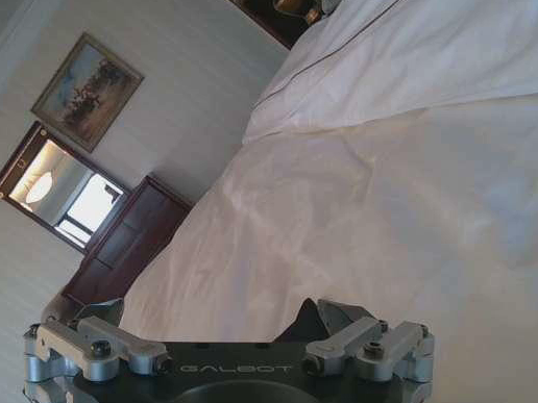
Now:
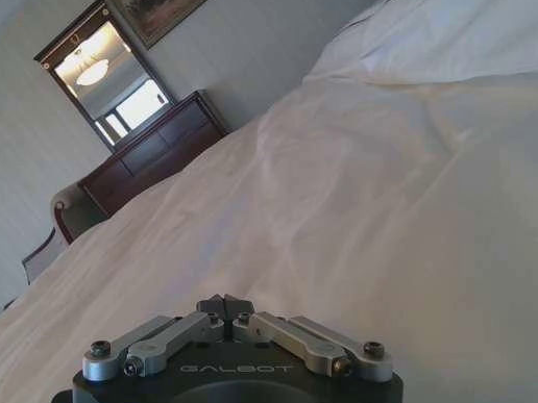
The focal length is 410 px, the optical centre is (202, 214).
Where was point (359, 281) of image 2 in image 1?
[350, 253]
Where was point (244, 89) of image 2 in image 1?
[187, 160]
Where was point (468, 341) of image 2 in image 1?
[407, 252]
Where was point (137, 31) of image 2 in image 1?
[76, 140]
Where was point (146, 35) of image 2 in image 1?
[86, 141]
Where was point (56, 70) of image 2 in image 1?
[10, 195]
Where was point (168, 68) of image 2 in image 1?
[113, 163]
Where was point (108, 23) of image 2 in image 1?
[49, 141]
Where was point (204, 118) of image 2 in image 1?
[162, 197]
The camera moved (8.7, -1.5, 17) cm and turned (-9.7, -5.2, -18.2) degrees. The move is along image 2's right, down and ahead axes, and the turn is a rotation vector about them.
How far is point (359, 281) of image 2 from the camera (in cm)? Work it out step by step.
Match in image 1: (350, 253)
Lens distortion: small
With the camera's turn undone = (350, 253) rotated by (9.7, 5.2, 18.2) degrees = (382, 236)
Disparity in y = 236 - 281 = -45 px
Pixels from centre = 236 - 214 = 22 px
Depth = (focal length * move down - pixels from centre * move ahead) / disparity = (410 * (-1.5) - 22 * 17) / (-45) = (-615 - 374) / (-45) = -989 / (-45) = 22.0 cm
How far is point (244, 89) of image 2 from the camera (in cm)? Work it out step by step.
Match in image 1: (187, 160)
Lens distortion: small
With the camera's turn undone = (187, 160) rotated by (9.7, 5.2, 18.2) degrees = (253, 92)
Disparity in x = 253 - 244 = 9 px, too small to triangulate
Estimated depth ≈ 320.3 cm
